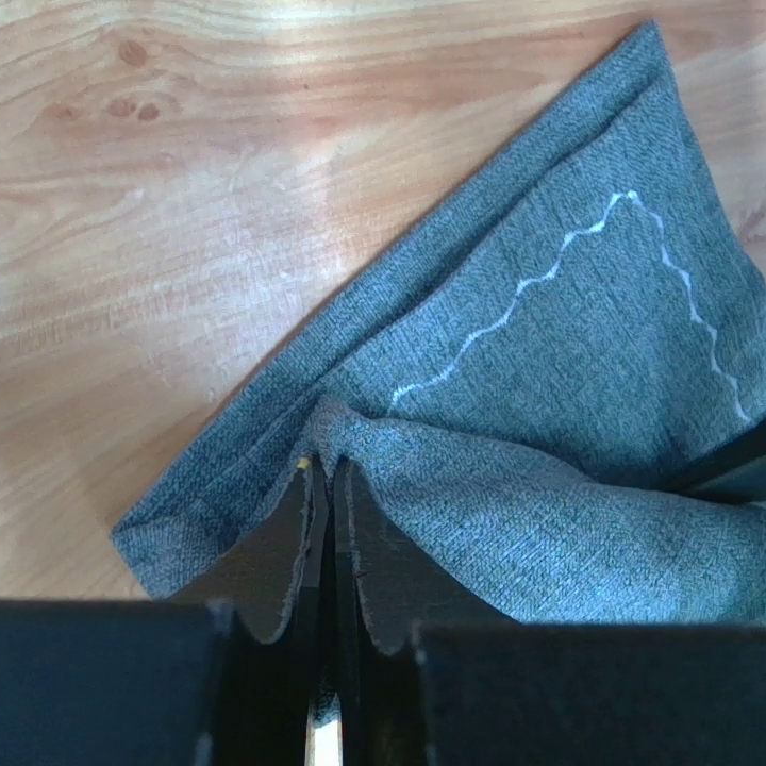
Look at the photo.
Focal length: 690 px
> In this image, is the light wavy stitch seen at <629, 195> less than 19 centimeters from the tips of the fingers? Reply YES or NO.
YES.
